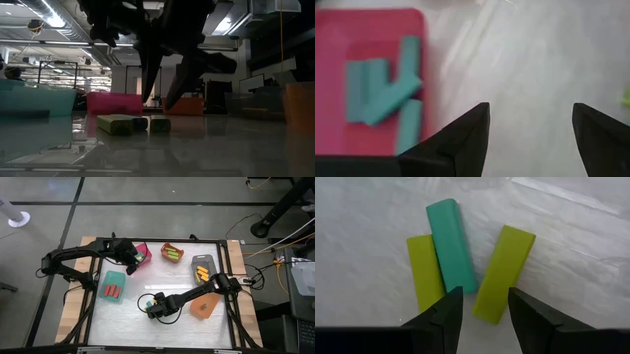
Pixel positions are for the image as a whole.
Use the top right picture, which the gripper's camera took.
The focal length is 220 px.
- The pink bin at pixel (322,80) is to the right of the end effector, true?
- no
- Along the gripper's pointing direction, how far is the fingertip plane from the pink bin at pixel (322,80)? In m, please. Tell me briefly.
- 0.140 m or so.
